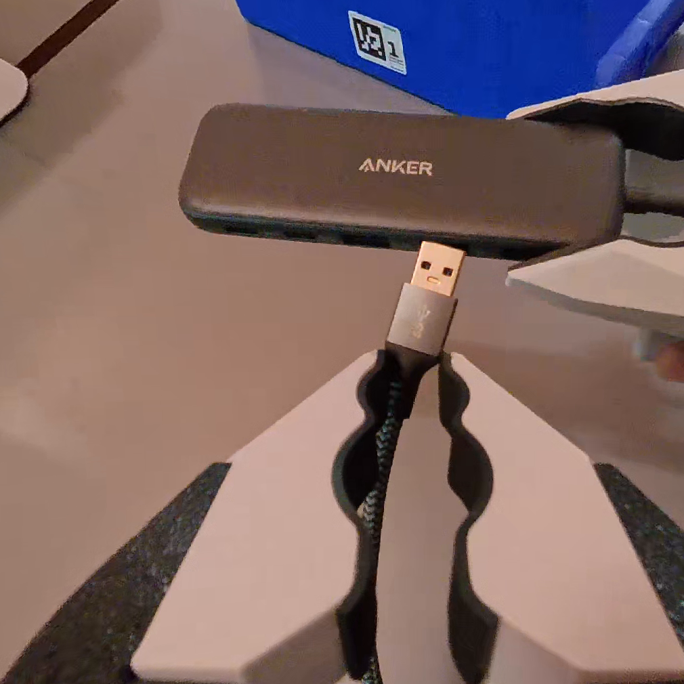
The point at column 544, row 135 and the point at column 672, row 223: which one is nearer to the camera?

the point at column 544, row 135

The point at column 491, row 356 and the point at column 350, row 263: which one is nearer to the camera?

the point at column 491, row 356

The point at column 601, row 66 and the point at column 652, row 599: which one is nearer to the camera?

the point at column 652, row 599

